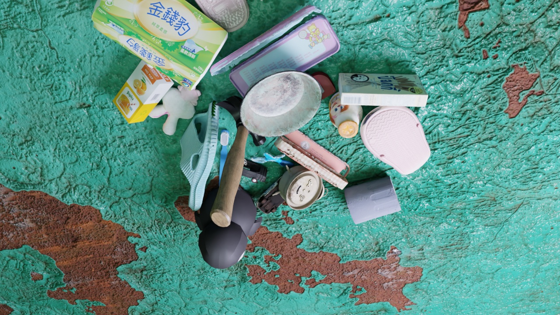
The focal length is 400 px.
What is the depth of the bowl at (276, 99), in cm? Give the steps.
Edges: (241, 104), (320, 104)
Real size ≈ 14.6 cm
Size in the image = 320 - 241 = 79 px
Distance = focal length · real size / size in the image = 400 · 14.6 / 79 = 73.9 cm
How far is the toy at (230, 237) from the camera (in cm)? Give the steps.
Edges: (217, 187), (217, 268)
Real size ≈ 17.9 cm
Size in the image = 268 - 187 = 81 px
Distance = focal length · real size / size in the image = 400 · 17.9 / 81 = 88.4 cm
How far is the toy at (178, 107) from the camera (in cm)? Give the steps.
Edges: (200, 92), (162, 130)
Real size ≈ 10.7 cm
Size in the image = √((200 - 162)² + (130 - 92)²) = 54 px
Distance = focal length · real size / size in the image = 400 · 10.7 / 54 = 79.3 cm
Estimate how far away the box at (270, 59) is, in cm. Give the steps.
Edges: (213, 75), (319, 9)
Real size ≈ 22.2 cm
Size in the image = √((319 - 213)² + (75 - 9)²) = 125 px
Distance = focal length · real size / size in the image = 400 · 22.2 / 125 = 71.0 cm
